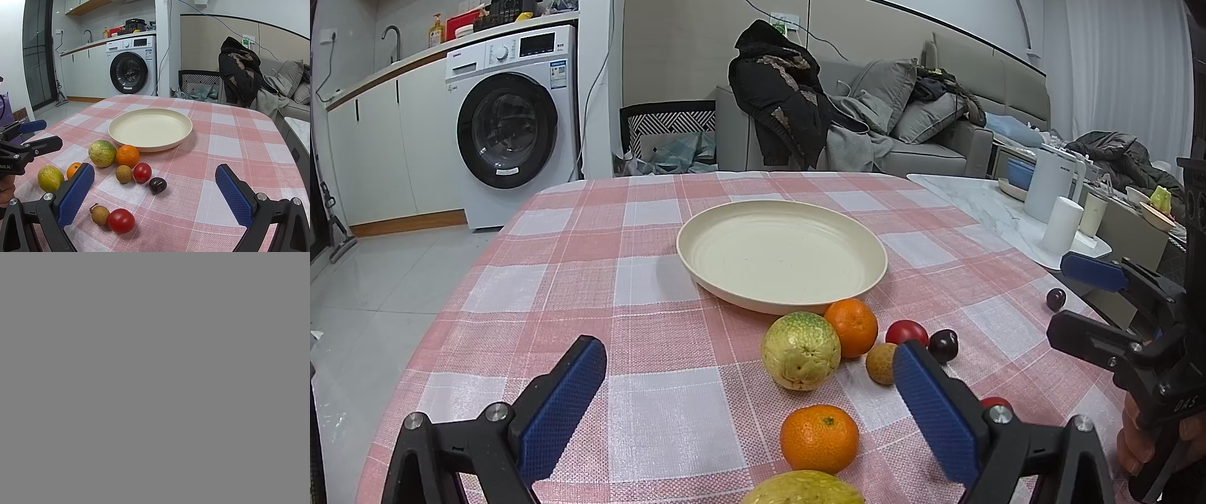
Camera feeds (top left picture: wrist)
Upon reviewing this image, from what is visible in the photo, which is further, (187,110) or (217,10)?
(217,10)

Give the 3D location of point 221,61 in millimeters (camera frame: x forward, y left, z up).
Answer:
(1176, -624, 604)

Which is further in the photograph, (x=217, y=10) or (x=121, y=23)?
(x=121, y=23)

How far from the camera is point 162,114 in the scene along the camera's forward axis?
16.92 inches

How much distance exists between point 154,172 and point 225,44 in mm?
1557

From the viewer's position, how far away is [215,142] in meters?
0.312

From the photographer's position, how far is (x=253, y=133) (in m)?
0.337

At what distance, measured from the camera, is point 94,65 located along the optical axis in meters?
1.951

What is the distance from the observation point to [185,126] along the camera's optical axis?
1.175ft

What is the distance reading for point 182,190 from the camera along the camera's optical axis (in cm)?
20.2

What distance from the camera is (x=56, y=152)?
0.284m

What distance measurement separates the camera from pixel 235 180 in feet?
0.259

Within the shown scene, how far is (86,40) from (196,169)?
3.500 meters

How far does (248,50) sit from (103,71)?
1.916 metres

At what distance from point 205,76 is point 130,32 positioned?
1.287m

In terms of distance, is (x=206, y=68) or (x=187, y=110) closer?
(x=187, y=110)

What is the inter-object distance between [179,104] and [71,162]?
1.376ft

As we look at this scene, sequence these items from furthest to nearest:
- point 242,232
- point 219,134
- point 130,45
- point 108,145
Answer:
point 130,45 > point 219,134 > point 108,145 > point 242,232

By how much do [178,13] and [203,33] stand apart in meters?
0.495

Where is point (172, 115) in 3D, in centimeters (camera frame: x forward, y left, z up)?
(41.5, -5.0, 2.9)

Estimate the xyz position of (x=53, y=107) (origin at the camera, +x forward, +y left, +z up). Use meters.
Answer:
(2.363, 2.008, 0.370)

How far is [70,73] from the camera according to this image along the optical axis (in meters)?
2.305

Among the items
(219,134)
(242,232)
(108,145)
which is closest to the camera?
(242,232)
